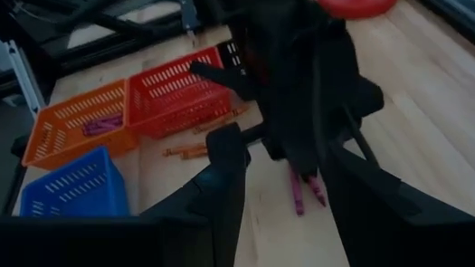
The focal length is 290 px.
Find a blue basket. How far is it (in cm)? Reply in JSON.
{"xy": [80, 190], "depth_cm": 40.1}
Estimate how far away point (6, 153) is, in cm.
51.2
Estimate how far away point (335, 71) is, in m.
0.196
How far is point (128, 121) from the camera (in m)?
0.408
